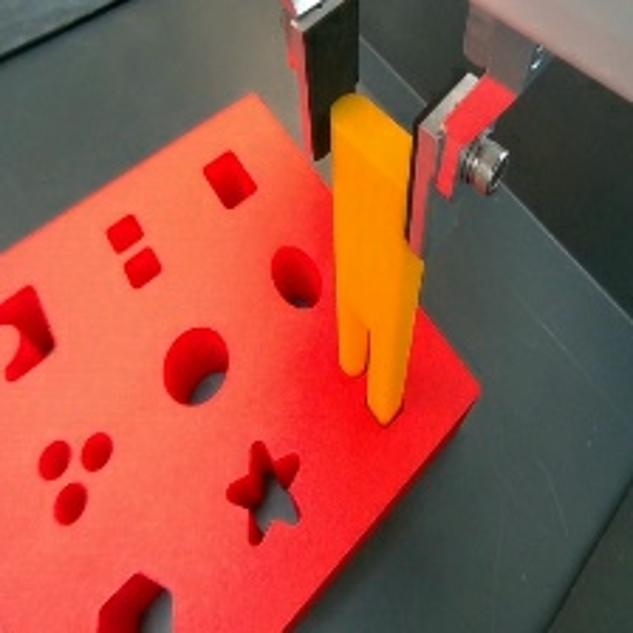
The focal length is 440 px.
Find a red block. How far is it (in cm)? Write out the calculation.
Pixel: (122, 487)
Opposite edges: (32, 236), (309, 597)
Span in the image = sqrt((309 - 32)^2 + (597 - 236)^2) = 455 px
Real span ≈ 23.0 cm
Distance from the camera = focal length * real span / span in the image = 440 * 23.0 / 455 = 22.2 cm
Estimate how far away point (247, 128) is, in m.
0.315
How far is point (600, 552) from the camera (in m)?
0.254
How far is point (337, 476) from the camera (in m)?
0.224
